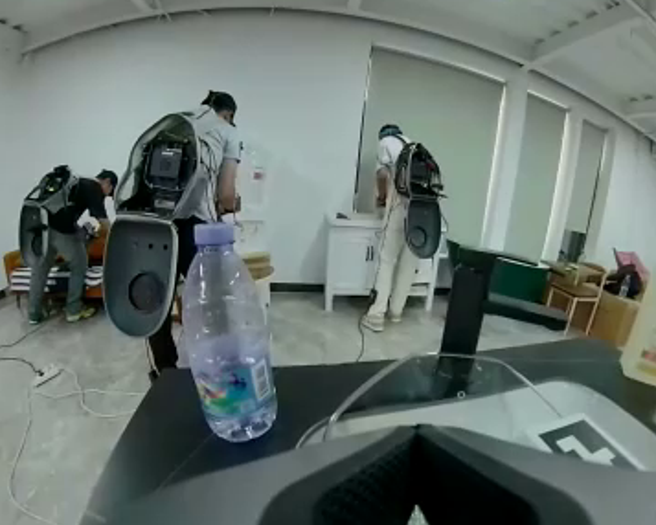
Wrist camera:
Seen from the camera, the surface at (465, 239) lies further off than the surface at (373, 311) by about eighty-three centimetres.
Seen from the camera, the surface at (548, 195) lies further off than the surface at (631, 263) by about seventy-eight centimetres.
Along the camera's viewing axis, the surface at (294, 268) is two hundred seventy-nine centimetres out.
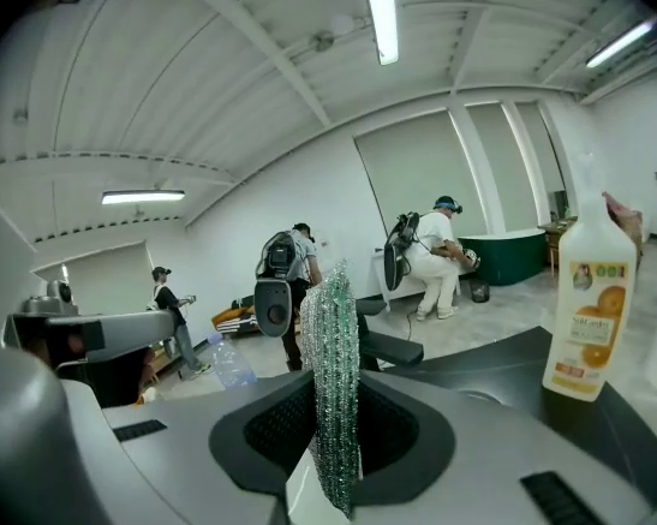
Seen from the camera, the surface at (192, 157) lies further off than the surface at (501, 256) by about forty-seven centimetres.
Seen from the camera, the surface at (192, 202) lies further off than the surface at (412, 249) by about one hundred fifty-four centimetres.
Along the camera's viewing axis, the surface at (374, 127) is two hundred thirty-eight centimetres out.
